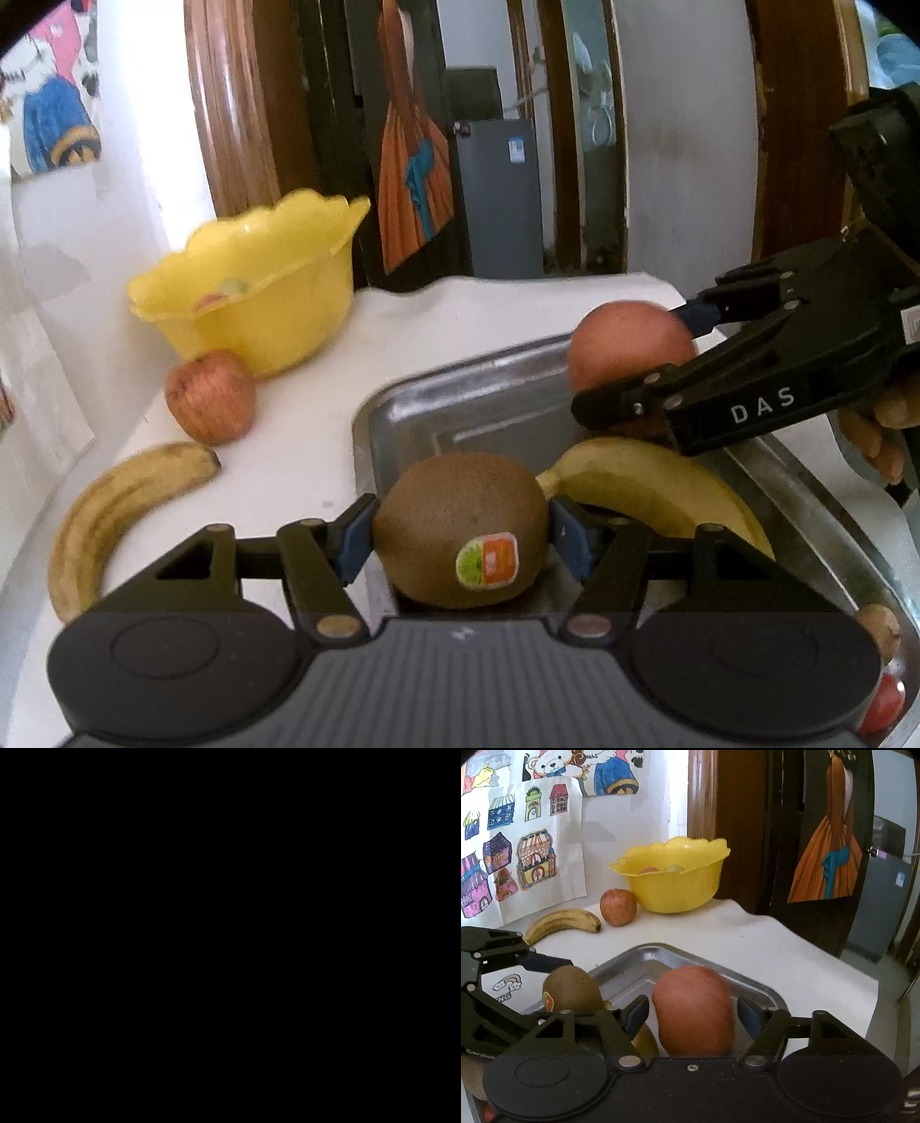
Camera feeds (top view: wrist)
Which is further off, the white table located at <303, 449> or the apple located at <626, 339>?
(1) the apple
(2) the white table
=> 2
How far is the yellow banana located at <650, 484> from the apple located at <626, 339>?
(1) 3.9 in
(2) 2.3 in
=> 2
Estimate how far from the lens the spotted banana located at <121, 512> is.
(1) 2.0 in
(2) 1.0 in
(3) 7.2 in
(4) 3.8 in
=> 3
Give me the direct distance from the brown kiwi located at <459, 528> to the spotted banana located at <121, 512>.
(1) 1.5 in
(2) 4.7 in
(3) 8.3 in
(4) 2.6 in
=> 3
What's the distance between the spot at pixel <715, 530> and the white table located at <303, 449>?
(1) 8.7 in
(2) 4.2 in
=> 1
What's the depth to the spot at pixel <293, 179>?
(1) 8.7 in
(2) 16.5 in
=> 2
